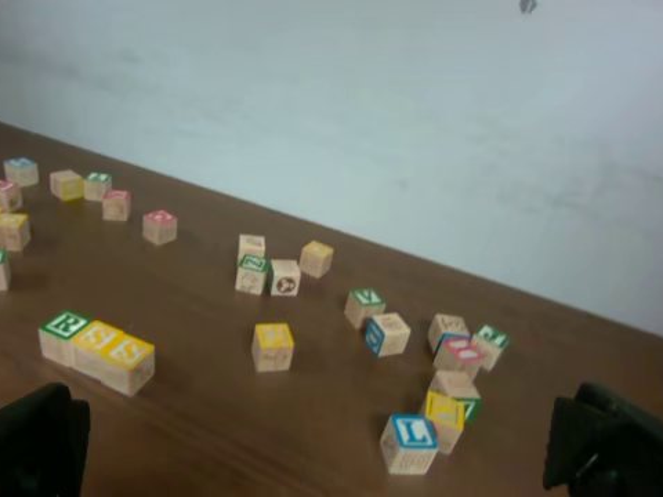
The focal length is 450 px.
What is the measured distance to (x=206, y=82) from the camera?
0.651 metres

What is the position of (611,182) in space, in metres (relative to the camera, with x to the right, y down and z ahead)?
(0.334, -0.079, 0.561)

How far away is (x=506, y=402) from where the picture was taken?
43.9cm

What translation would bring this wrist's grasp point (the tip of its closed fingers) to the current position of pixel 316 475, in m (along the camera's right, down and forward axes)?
(-0.003, 0.131, 0.231)

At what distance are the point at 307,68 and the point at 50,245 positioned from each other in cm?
39.6

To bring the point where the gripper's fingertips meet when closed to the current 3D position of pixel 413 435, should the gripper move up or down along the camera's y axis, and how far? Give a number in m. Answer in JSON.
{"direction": "down", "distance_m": 0.105}

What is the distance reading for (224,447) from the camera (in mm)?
328

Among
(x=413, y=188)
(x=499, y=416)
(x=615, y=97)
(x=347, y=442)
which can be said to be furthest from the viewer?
(x=413, y=188)

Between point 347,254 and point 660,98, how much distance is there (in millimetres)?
396

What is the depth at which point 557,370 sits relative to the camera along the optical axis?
50.1 centimetres

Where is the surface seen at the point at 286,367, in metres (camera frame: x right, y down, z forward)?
(-0.042, 0.110, 0.411)

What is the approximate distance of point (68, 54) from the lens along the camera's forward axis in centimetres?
69.7

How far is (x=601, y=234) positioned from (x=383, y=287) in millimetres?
281

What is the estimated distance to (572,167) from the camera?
0.566 m

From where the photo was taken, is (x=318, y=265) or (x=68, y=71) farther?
(x=68, y=71)

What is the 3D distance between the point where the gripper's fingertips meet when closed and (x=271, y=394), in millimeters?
305

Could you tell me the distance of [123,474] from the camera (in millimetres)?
292

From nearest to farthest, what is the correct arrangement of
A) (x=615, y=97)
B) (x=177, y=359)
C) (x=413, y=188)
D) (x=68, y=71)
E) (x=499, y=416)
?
(x=177, y=359) → (x=499, y=416) → (x=615, y=97) → (x=413, y=188) → (x=68, y=71)

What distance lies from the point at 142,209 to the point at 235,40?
271 millimetres

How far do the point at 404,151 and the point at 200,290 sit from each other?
0.326 meters

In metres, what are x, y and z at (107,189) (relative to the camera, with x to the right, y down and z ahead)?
(-0.317, -0.083, 0.608)

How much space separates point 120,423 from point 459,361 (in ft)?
0.988

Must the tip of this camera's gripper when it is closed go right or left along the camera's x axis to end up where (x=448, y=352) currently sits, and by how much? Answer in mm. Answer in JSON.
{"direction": "right", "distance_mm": 121}

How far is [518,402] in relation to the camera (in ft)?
1.454

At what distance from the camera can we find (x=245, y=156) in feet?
2.237

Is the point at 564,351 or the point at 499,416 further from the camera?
the point at 564,351

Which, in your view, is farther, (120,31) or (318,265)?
(120,31)
